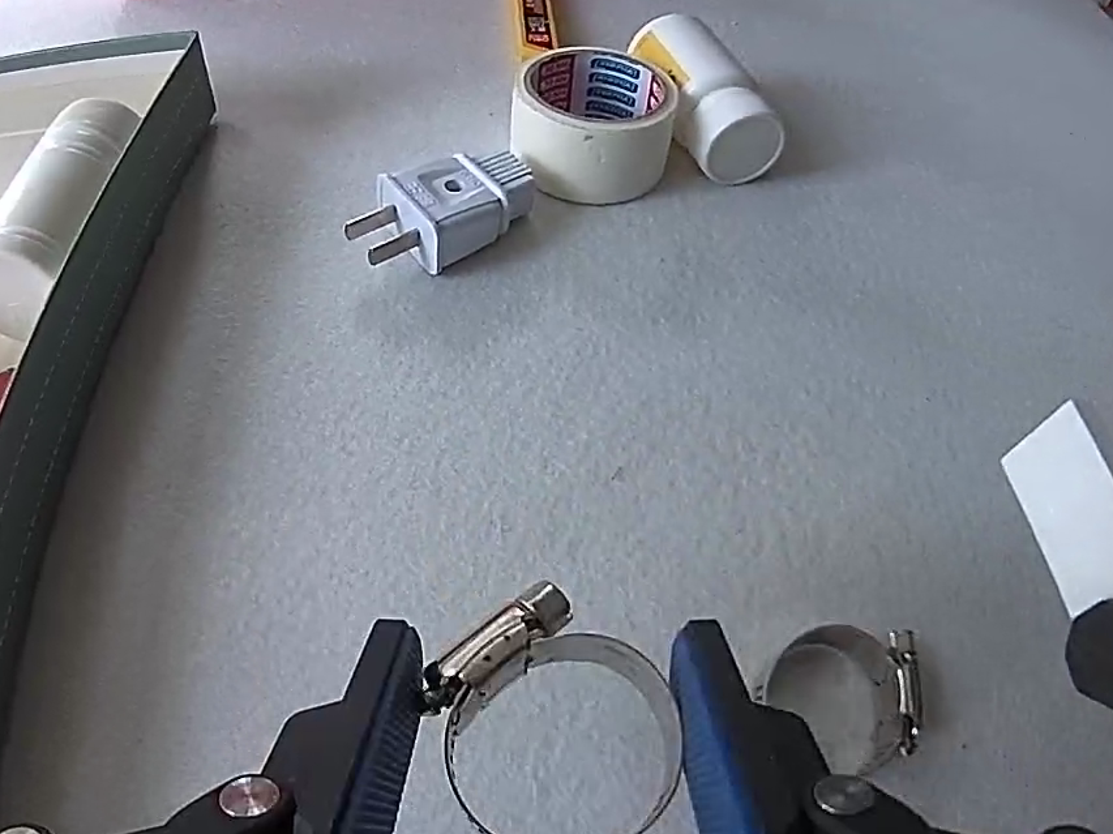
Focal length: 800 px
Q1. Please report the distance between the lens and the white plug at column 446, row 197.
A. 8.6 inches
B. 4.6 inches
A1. A.

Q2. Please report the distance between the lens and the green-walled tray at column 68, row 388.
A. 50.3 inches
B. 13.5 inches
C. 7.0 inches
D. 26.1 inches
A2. C.

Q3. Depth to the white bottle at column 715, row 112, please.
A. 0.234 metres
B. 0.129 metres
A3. A.

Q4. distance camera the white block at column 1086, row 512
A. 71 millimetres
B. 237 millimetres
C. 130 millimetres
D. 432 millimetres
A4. C.

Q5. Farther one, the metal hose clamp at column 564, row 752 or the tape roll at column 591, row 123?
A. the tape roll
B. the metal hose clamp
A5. A.

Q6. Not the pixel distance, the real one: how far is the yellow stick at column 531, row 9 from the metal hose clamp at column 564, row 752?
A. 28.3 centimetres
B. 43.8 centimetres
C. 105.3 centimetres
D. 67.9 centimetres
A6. A.

